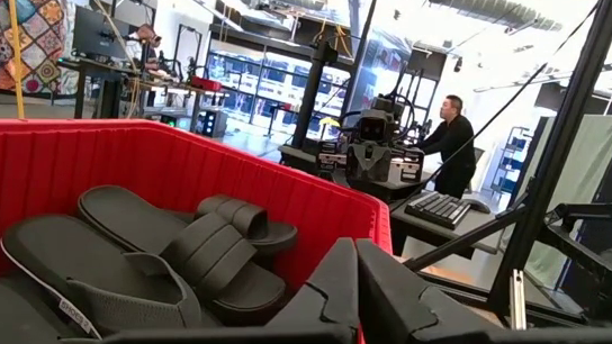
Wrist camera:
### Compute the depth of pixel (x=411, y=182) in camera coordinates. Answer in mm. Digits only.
626

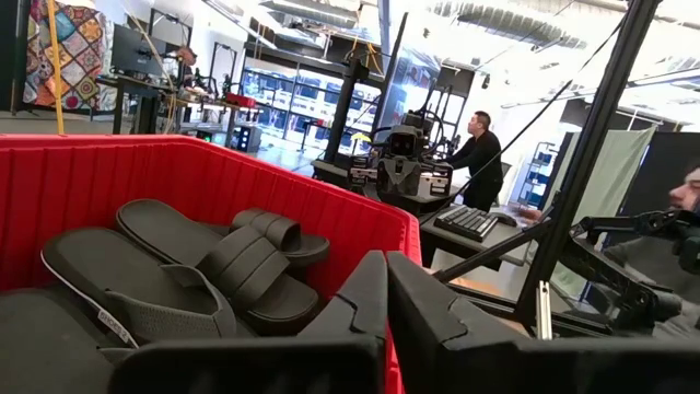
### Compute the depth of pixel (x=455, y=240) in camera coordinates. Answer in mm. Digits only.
1097

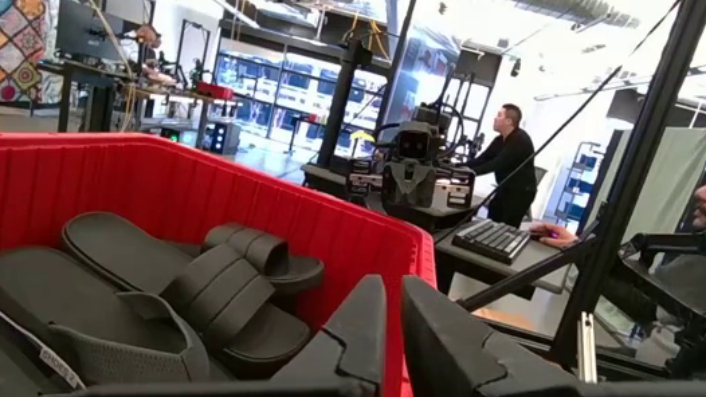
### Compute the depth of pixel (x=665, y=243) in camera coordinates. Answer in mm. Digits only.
808

